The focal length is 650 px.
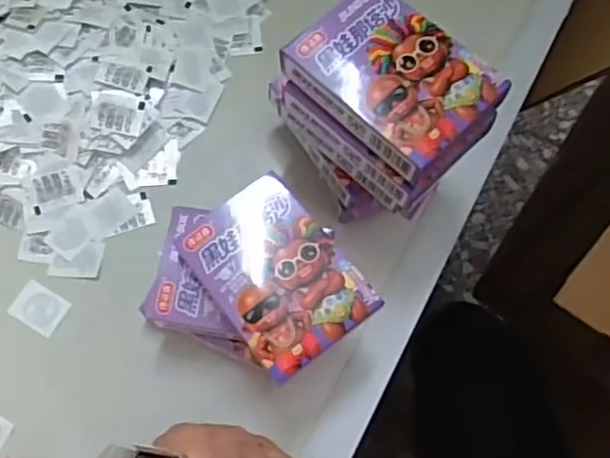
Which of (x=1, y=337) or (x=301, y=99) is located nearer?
(x=301, y=99)

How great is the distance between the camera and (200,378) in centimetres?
37.1

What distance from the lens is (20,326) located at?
0.376 meters

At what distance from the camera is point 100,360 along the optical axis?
37.3 cm

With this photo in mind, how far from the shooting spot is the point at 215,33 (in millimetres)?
452

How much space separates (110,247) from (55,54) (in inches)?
5.17

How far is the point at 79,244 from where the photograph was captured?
39.7cm

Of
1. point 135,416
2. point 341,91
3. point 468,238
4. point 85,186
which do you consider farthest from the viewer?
point 468,238

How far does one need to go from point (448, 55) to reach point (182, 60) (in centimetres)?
19.2

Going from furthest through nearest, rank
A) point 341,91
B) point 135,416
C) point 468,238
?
point 468,238 → point 135,416 → point 341,91

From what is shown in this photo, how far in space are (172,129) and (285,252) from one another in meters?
0.146

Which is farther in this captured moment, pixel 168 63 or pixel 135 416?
pixel 168 63

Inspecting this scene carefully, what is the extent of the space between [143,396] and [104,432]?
28 mm

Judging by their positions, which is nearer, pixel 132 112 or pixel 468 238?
pixel 132 112

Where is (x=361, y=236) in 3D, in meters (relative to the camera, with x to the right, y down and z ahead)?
(0.035, 0.005, 0.411)

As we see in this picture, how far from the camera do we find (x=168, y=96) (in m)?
0.425

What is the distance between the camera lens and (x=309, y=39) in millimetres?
321

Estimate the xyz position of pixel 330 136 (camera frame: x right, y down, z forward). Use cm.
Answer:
(1.3, -4.9, 34.3)

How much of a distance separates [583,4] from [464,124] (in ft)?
1.093

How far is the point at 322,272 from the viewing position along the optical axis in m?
0.325

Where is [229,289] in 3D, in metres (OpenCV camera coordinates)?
(-0.038, 0.030, 0.321)

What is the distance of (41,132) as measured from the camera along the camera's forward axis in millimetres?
401

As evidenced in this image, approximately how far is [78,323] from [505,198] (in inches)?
34.38
